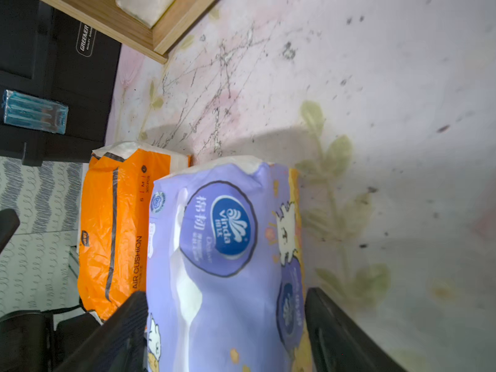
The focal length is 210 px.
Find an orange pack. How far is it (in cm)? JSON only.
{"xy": [126, 166], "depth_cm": 17.6}
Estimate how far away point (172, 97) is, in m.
0.25
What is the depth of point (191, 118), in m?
0.23
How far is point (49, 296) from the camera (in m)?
0.52
